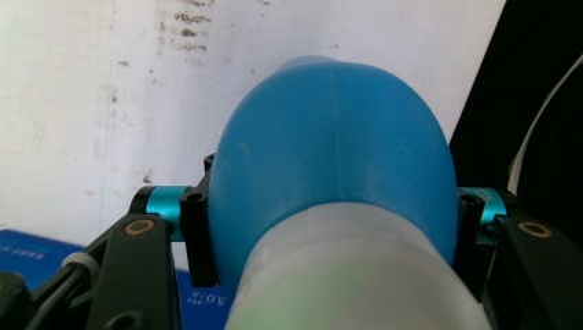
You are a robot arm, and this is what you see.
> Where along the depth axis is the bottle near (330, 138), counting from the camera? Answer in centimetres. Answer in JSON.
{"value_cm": 7.4}
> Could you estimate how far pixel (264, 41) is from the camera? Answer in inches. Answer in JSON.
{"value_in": 9.5}
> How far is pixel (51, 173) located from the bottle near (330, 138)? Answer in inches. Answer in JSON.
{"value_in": 12.0}
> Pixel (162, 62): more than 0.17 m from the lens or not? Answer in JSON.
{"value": true}
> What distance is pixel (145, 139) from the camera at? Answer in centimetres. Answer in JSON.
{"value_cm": 26.3}
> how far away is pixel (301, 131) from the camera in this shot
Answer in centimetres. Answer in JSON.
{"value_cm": 7.5}
